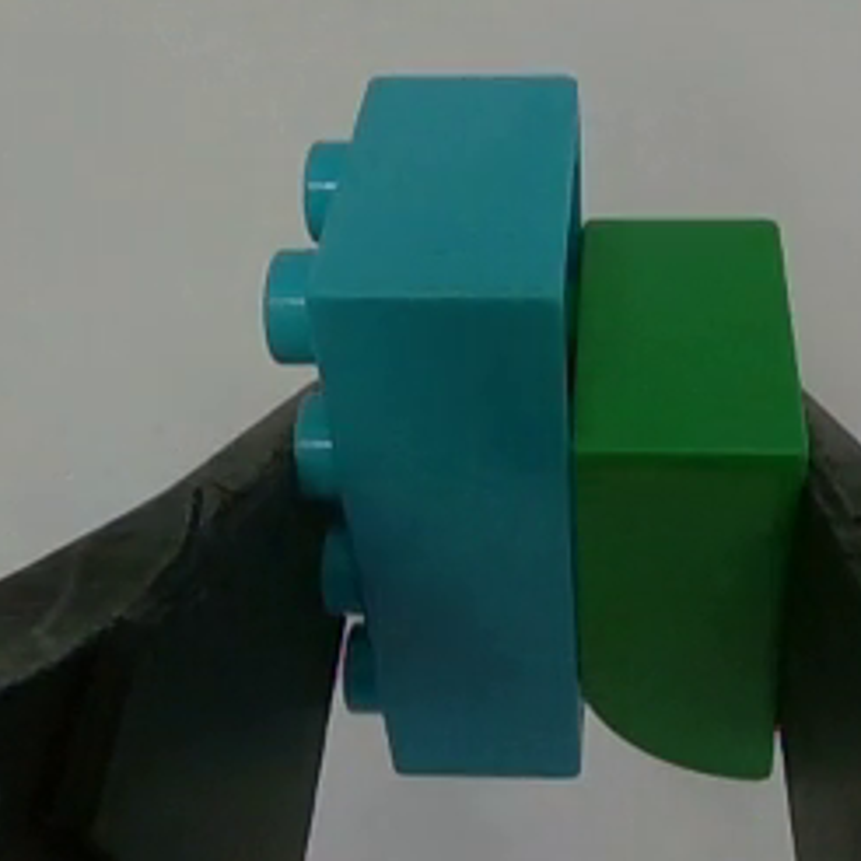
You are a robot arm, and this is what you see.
Poking the teal lego at column 425, row 306 so it drifts away from the green lego at column 691, row 439: right or left side, as the camera sees it? Answer: right
Wiping the photo from its left edge toward its right edge, which gets reached sooner, the green lego at column 691, row 439 or the teal lego at column 425, row 306? Answer: the teal lego
